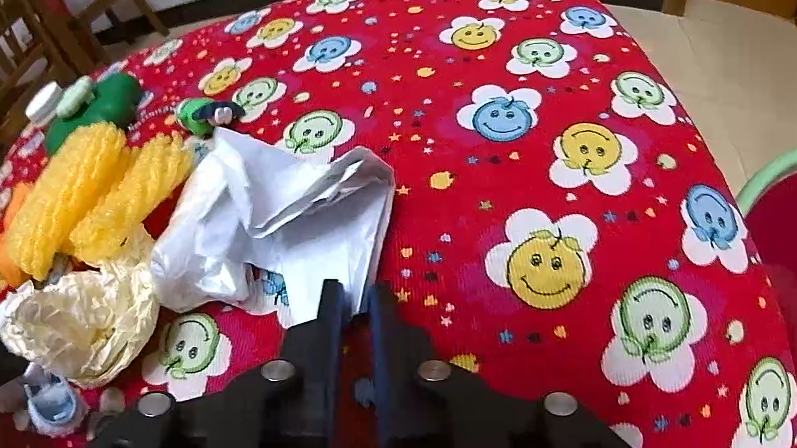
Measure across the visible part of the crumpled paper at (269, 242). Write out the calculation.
Actual size ~ 5.9 cm
Edge pixels: (259, 314), (284, 150)
Size in pixels = sqrt((284 - 259)**2 + (314 - 150)**2) = 166 px
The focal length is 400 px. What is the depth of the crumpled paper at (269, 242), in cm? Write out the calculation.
Distance from the camera = focal length * actual size / size in pixels = 400 * 5.9 / 166 = 14.2 cm
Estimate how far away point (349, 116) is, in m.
0.189
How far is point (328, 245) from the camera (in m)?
0.134
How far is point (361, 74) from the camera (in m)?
0.210
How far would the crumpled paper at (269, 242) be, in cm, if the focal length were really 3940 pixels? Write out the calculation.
Distance from the camera = focal length * actual size / size in pixels = 3940 * 5.9 / 166 = 140.0 cm
